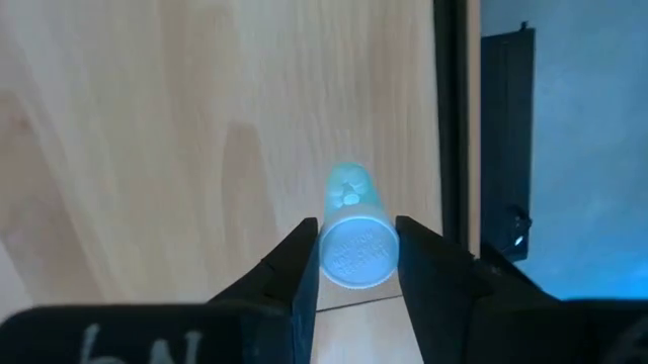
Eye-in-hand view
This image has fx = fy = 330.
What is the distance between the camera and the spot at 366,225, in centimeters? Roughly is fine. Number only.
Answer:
9
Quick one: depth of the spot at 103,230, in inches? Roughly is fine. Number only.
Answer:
7
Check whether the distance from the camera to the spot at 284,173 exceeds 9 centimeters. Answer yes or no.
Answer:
Yes
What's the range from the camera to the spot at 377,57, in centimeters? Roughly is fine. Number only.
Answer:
15
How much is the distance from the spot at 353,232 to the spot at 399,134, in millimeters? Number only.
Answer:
83
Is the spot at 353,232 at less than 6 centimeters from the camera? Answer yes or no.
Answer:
No
